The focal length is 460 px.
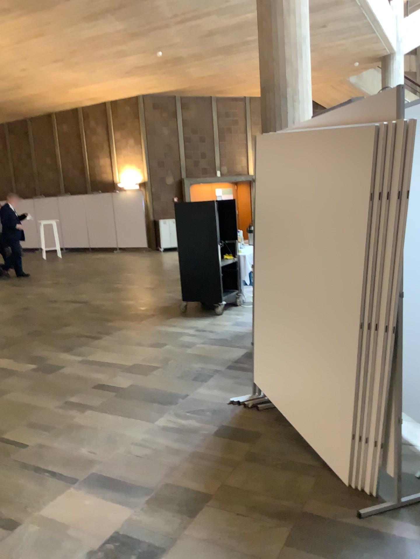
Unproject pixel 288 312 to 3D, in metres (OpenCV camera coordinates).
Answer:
(0.48, 0.21, 2.85)

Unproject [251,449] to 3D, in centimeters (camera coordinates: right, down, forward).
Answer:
(25, 104, 281)

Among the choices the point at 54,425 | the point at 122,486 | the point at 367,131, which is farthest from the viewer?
the point at 54,425

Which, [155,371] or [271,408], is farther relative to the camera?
[155,371]

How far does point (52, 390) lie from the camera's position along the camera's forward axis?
154 inches

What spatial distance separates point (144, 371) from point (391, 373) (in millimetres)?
2562

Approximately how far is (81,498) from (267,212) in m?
1.97

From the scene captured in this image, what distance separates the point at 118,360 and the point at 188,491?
226cm

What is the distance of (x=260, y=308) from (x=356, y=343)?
107 centimetres

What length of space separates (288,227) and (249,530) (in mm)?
1607

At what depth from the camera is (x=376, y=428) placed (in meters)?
2.25

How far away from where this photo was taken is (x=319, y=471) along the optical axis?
254cm

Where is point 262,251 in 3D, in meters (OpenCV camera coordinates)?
(0.34, -0.18, 3.09)

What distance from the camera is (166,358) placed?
14.9ft

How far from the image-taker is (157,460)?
2766 mm

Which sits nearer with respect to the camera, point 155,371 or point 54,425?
point 54,425

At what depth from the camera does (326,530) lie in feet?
6.90

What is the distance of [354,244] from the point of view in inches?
84.7

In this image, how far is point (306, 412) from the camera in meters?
2.75

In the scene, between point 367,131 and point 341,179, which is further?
point 341,179

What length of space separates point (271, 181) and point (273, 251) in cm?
44

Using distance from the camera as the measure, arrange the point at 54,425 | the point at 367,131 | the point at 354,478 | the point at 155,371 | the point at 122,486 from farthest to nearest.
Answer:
the point at 155,371, the point at 54,425, the point at 122,486, the point at 354,478, the point at 367,131

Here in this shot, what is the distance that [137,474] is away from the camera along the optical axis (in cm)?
264
